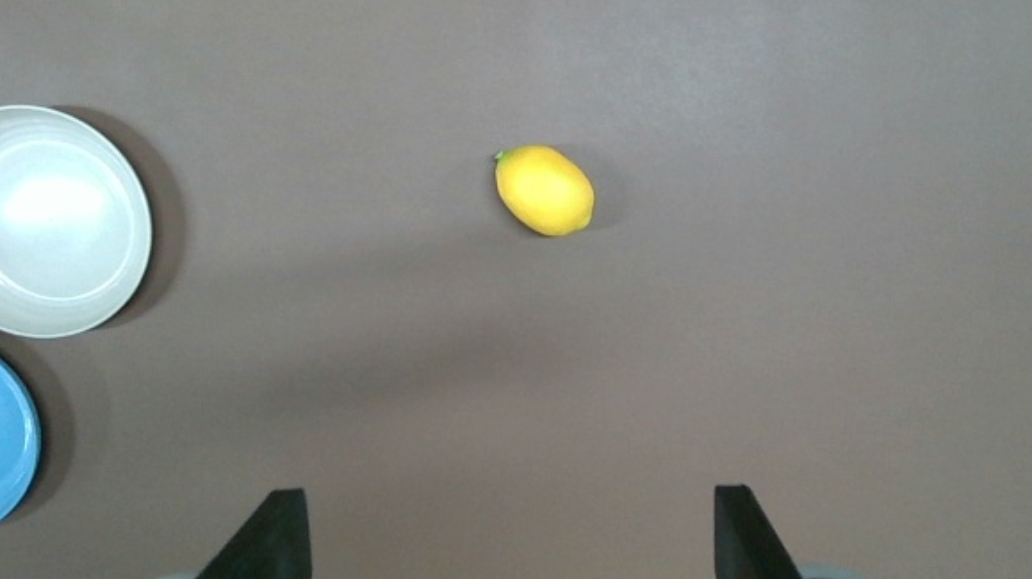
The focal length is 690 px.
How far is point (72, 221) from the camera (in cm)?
58.7
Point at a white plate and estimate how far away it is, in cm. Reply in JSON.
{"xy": [56, 223], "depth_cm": 58.8}
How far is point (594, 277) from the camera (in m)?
0.60
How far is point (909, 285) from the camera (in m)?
0.59
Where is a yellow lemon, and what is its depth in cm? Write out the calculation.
Location: (546, 193)
Endpoints: (496, 190), (594, 190)
Apparent size = 594 - 496 = 98 px
Real size ~ 8.0 cm
Depth = focal length * real size / apparent size = 690 * 8.0 / 98 = 56.3 cm
